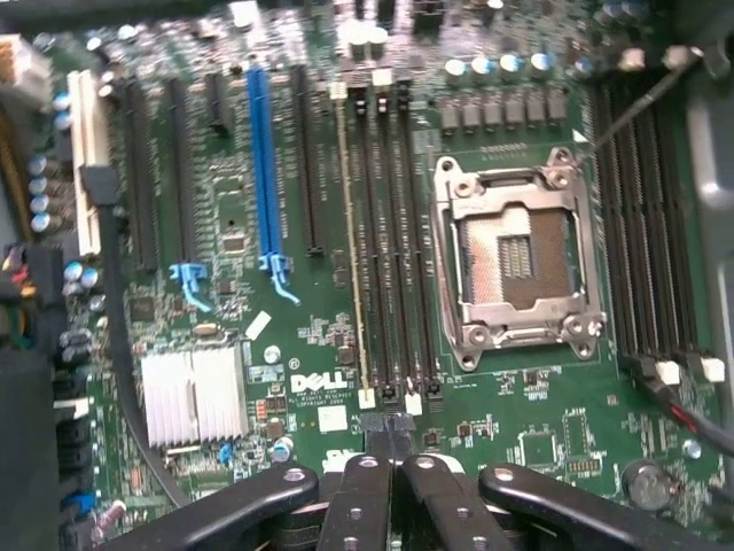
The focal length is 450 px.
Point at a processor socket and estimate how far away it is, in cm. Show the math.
Pixel: (516, 258)
Edges: (508, 169), (526, 345)
Span in pixels = sqrt((526 - 508)**2 + (345 - 169)**2) = 177 px
Physical span ~ 8.4 cm
Distance from the camera = focal length * physical span / span in pixels = 450 * 8.4 / 177 = 21.4 cm
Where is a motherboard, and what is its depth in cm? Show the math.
Pixel: (371, 230)
Edges: (65, 269), (702, 265)
Span in pixels = sqrt((702 - 65)**2 + (269 - 265)**2) = 637 px
Physical span ~ 30.5 cm
Distance from the camera = focal length * physical span / span in pixels = 450 * 30.5 / 637 = 21.5 cm
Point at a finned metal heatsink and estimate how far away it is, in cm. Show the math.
Pixel: (192, 389)
Edges: (144, 402), (243, 392)
Span in pixels = sqrt((243 - 144)**2 + (402 - 392)**2) = 100 px
Physical span ~ 4.6 cm
Distance from the camera = focal length * physical span / span in pixels = 450 * 4.6 / 100 = 20.7 cm
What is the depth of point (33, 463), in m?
0.178
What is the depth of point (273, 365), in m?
0.217
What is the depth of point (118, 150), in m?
0.221
